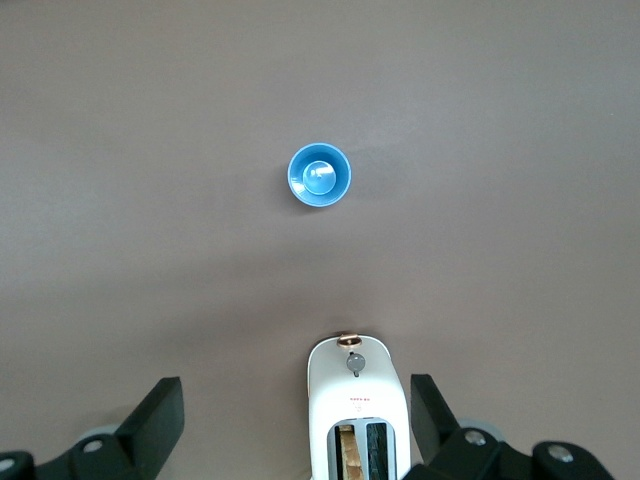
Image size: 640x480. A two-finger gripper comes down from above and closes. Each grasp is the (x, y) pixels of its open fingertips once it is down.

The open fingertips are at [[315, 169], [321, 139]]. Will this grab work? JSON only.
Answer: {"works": true}

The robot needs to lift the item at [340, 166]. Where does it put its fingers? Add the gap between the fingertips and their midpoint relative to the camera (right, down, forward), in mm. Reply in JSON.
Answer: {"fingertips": [[331, 142], [337, 205]], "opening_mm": 90, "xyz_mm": [17, -97, 561]}

